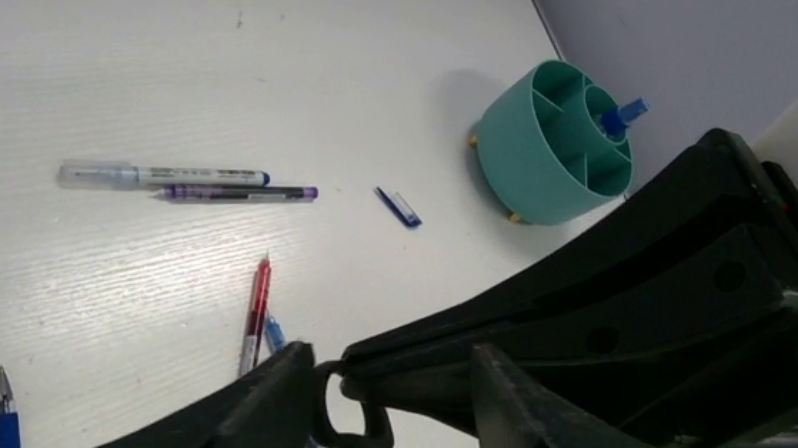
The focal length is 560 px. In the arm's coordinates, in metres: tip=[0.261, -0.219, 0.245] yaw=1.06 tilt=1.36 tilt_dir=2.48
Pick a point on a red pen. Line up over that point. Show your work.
Red pen: at (261, 276)
Spot straight below the gripper: (344, 375)
Offset right in the image ≈ 0.037 m (measured in the arm's xy plane; from this camera angle, the point appears left of the landing spot)
Offset up in the image ≈ 0.125 m
Image right, in the arm's axes = (cos(yaw), sin(yaw)) = (cos(1.06), sin(1.06)) = (0.489, 0.872)
Image up, in the arm's axes = (-sin(yaw), cos(yaw)) = (-0.872, 0.489)
Move = offset right × image right + offset up × image up = 0.037 × (0.489, 0.872) + 0.125 × (-0.872, 0.489) = (-0.091, 0.093) m
New position = tip + move = (0.261, -0.219) + (-0.091, 0.093) = (0.170, -0.126) m
Length of the move = √((-0.091)² + 0.093²) = 0.130 m
Lined up already (within 0.02 m)? 0.130 ≥ 0.02, so no
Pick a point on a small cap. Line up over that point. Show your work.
Small cap: at (79, 173)
Spot straight below the gripper: (344, 375)
Offset right in the image ≈ -0.086 m
Offset up in the image ≈ 0.162 m
Image right, in the arm's axes = (cos(yaw), sin(yaw)) = (cos(1.06), sin(1.06)) = (0.489, 0.872)
Image up, in the arm's axes = (-sin(yaw), cos(yaw)) = (-0.872, 0.489)
Move = offset right × image right + offset up × image up = -0.086 × (0.489, 0.872) + 0.162 × (-0.872, 0.489) = (-0.183, 0.004) m
New position = tip + move = (0.261, -0.219) + (-0.183, 0.004) = (0.078, -0.215) m
Length of the move = √((-0.183)² + 0.004²) = 0.183 m
Lined up already (within 0.02 m)? 0.183 ≥ 0.02, so no
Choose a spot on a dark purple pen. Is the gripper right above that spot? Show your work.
Dark purple pen: at (176, 191)
Spot straight below the gripper: (344, 375)
Offset right in the image ≈ -0.030 m
Offset up in the image ≈ 0.168 m
Image right, in the arm's axes = (cos(yaw), sin(yaw)) = (cos(1.06), sin(1.06)) = (0.489, 0.872)
Image up, in the arm's axes = (-sin(yaw), cos(yaw)) = (-0.872, 0.489)
Move = offset right × image right + offset up × image up = -0.030 × (0.489, 0.872) + 0.168 × (-0.872, 0.489) = (-0.161, 0.056) m
New position = tip + move = (0.261, -0.219) + (-0.161, 0.056) = (0.100, -0.163) m
Length of the move = √((-0.161)² + 0.056²) = 0.170 m
Lined up (within 0.02 m)? 0.170 ≥ 0.02, so no
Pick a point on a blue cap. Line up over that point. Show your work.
Blue cap: at (617, 119)
Spot straight below the gripper: (344, 375)
Offset right in the image ≈ 0.300 m
Offset up in the image ≈ 0.303 m
Image right, in the arm's axes = (cos(yaw), sin(yaw)) = (cos(1.06), sin(1.06)) = (0.489, 0.872)
Image up, in the arm's axes = (-sin(yaw), cos(yaw)) = (-0.872, 0.489)
Move = offset right × image right + offset up × image up = 0.300 × (0.489, 0.872) + 0.303 × (-0.872, 0.489) = (-0.118, 0.410) m
New position = tip + move = (0.261, -0.219) + (-0.118, 0.410) = (0.143, 0.191) m
Length of the move = √((-0.118)² + 0.410²) = 0.427 m
Lined up already (within 0.02 m)? 0.427 ≥ 0.02, so no
